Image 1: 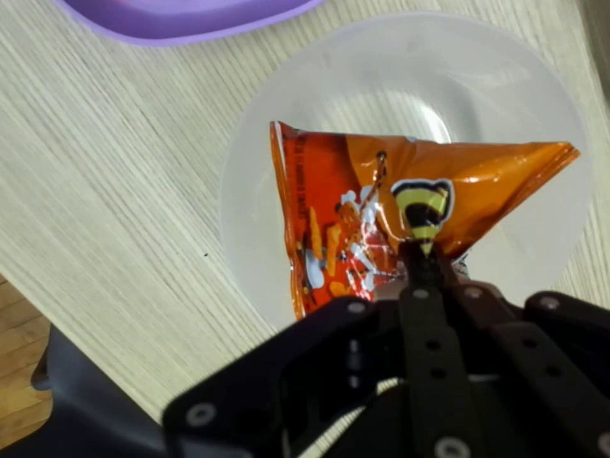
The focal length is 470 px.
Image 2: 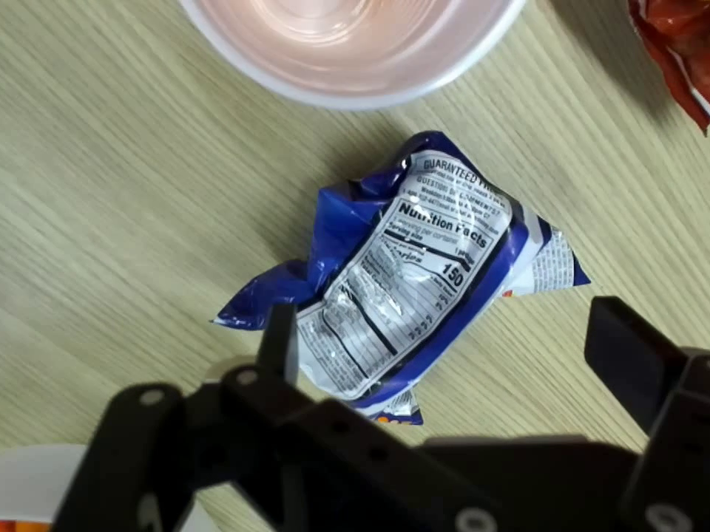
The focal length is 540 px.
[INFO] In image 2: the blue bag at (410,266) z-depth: 22.4 cm.
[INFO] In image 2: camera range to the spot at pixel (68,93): 22.8 cm.
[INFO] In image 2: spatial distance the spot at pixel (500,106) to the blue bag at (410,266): 9.7 cm.
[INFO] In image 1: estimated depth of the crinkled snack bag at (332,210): 17.5 cm.
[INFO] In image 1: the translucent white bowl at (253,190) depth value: 31.4 cm.
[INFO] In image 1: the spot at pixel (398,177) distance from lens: 16.4 cm.
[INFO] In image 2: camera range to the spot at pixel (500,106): 26.2 cm.
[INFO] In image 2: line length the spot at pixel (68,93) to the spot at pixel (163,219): 6.6 cm.
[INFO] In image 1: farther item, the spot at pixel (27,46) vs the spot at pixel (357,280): The spot at pixel (27,46).
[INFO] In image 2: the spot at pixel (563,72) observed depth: 26.1 cm.
